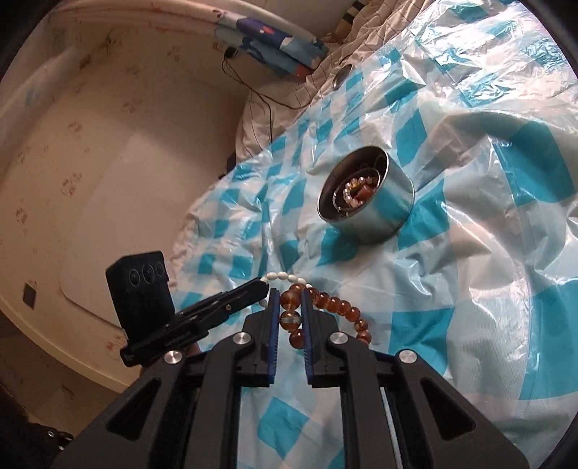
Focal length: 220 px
Which one is more in the foreground, point x=286, y=61 or the blue-and-white checked plastic sheet at x=469, y=289?
The blue-and-white checked plastic sheet at x=469, y=289.

Checking: how far is point x=402, y=82 from my camera right now? Report lengths in centimetres. Roughly is fine.
Around 24 cm.

How far does point x=442, y=169 lie from the point of view of this shot? Report lengths in centimetres. Roughly is fine.
Around 15 cm.

Judging by depth only, is point x=249, y=366 nearer to the viewer than point x=224, y=109? True or false?
True.

Which of point x=109, y=223 and point x=321, y=407 is the camera farther from?
Point x=109, y=223.

Estimate the true distance between point x=286, y=61 and the blue-and-white checked plastic sheet at x=469, y=289. Report lengths in centimetres. Roughly is fine.
Around 92 cm.

How distant is point x=402, y=82 from point x=442, y=169? Report lengths in centimetres. Roughly is fine.
Around 21 cm.

